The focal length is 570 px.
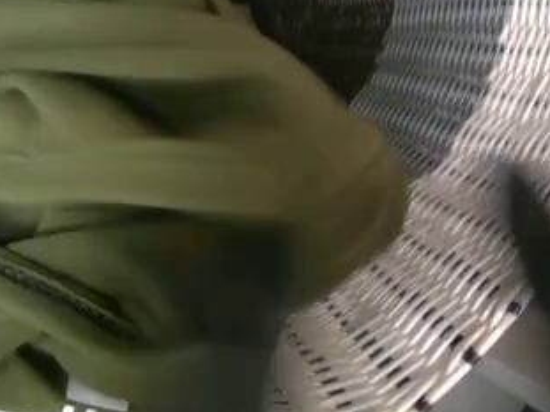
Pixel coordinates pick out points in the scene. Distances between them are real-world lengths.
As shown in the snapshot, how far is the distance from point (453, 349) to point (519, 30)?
0.782 ft

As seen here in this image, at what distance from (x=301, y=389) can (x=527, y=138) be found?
210 millimetres

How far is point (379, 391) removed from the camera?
279 mm

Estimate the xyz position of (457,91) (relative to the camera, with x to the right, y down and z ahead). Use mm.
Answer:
(141, -89, 426)

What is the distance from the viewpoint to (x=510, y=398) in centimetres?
91.9

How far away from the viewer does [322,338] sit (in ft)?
1.041

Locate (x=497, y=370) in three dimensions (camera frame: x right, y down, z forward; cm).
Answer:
(34.1, 25.2, 84.8)

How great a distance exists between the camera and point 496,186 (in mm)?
346

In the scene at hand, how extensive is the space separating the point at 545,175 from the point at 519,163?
2.5cm

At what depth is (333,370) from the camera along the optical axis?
29.7cm

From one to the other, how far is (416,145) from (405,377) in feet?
0.670

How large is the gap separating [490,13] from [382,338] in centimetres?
26.3

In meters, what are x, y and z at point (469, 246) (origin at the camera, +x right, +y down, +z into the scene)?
(0.113, 0.024, 0.324)

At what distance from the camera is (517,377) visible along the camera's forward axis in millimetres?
826

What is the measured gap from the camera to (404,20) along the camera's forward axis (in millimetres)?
499

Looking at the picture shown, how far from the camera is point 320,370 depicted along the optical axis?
29.8 centimetres

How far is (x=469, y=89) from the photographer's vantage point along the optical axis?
41.6cm
